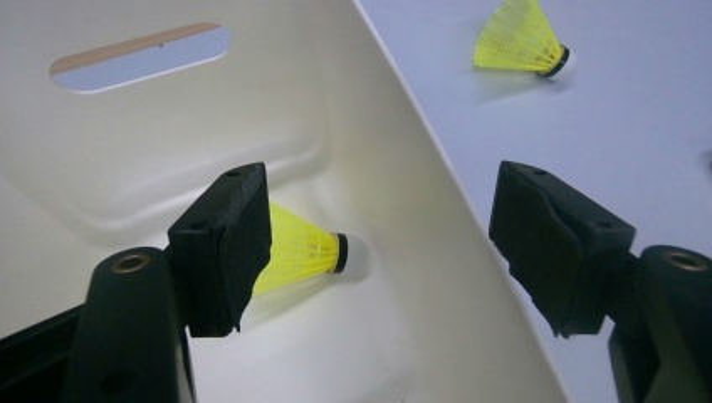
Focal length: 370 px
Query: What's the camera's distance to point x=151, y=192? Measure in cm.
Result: 25.1 centimetres.
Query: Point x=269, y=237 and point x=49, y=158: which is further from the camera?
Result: Point x=49, y=158.
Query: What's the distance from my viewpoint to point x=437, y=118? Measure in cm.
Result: 29.8 centimetres.
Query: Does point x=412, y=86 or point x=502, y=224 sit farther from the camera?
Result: Point x=412, y=86.
